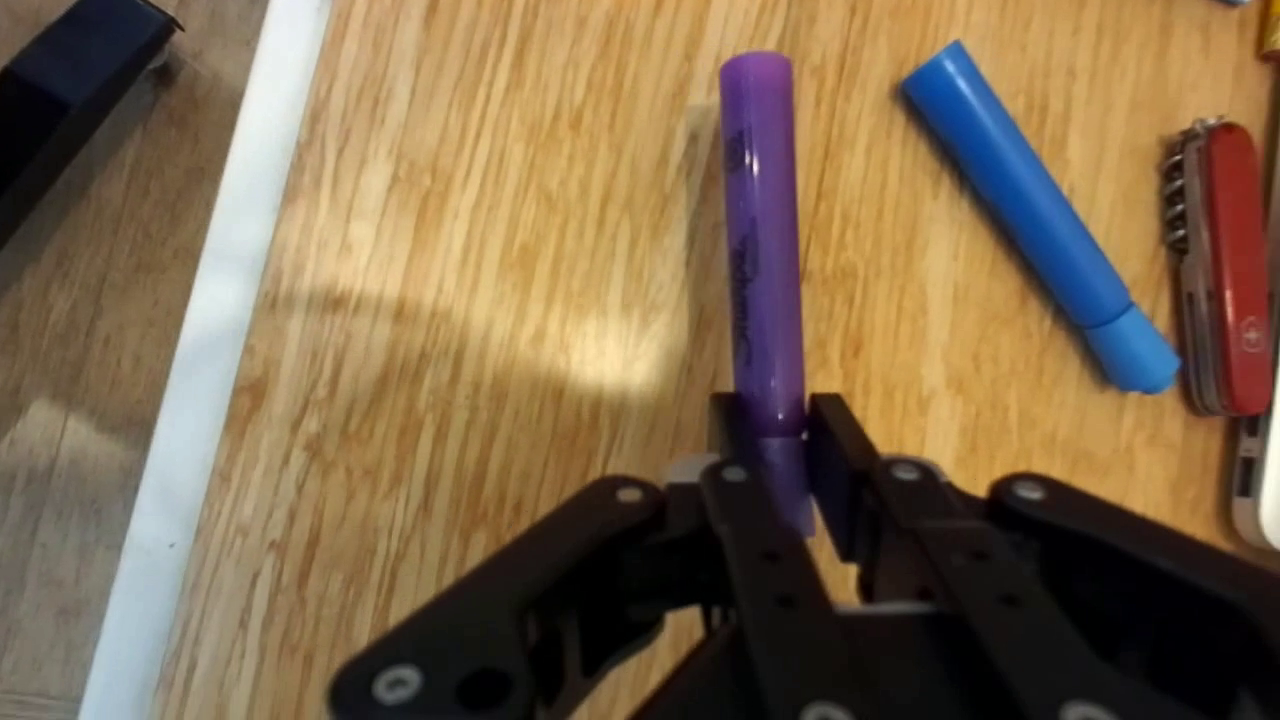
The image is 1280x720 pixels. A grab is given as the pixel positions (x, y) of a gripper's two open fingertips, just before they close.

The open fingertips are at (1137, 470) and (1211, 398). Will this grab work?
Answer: No

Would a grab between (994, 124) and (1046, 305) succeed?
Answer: No

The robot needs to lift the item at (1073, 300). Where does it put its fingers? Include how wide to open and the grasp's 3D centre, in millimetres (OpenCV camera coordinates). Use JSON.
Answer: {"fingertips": [[972, 280], [1089, 190]], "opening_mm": 51, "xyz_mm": [118, -40, 223]}

